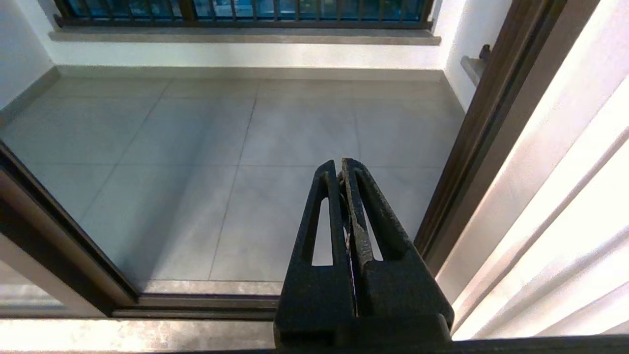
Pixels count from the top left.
1. Using depth, how far is pixel (581, 300) from pixel (588, 63)? Round it.
31 cm or so.
2. In this image, which is closer: pixel (588, 63) or pixel (581, 300)?
Pixel (588, 63) is closest.
3. Measured from the camera, is pixel (205, 196) farther than pixel (68, 31)?
No.
4. In this image, is pixel (380, 50) over 100 cm away from the camera?
Yes.
5. Could you check which is nearer to the camera, pixel (566, 143) or pixel (15, 85)?
Closer: pixel (566, 143)
